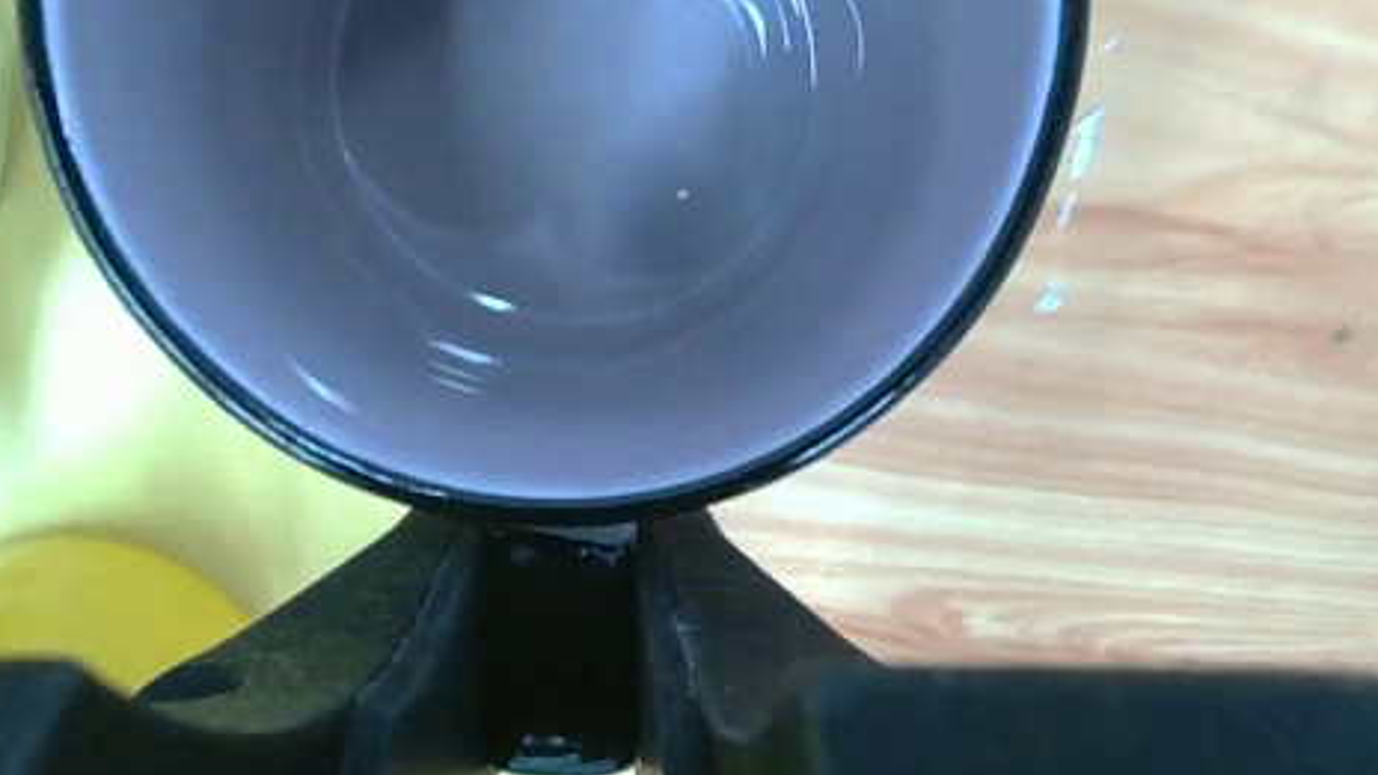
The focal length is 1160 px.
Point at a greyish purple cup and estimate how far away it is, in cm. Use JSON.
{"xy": [553, 19], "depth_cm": 13.5}
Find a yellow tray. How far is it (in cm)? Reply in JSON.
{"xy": [13, 411], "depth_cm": 22.1}
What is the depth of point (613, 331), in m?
0.135
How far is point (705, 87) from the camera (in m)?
0.134
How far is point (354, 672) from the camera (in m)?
0.077
